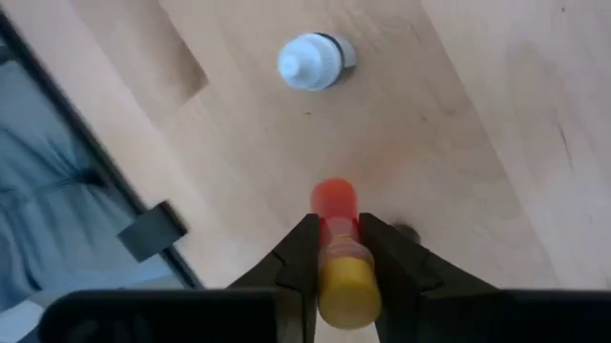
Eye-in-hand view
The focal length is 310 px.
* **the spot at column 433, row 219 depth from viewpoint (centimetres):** 14
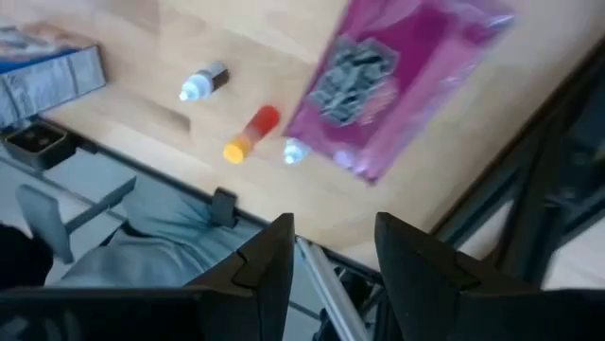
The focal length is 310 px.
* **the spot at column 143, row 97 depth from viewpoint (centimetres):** 30
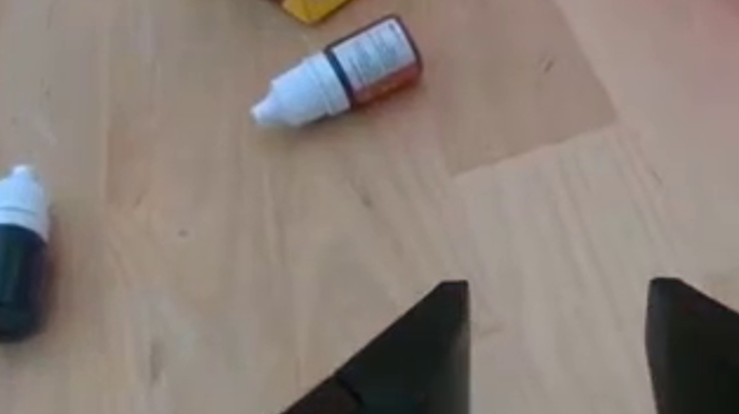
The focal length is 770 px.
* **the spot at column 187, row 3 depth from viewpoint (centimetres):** 27
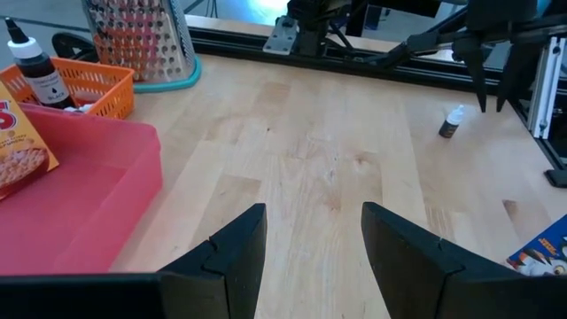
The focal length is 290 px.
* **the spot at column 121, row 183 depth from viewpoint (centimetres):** 24
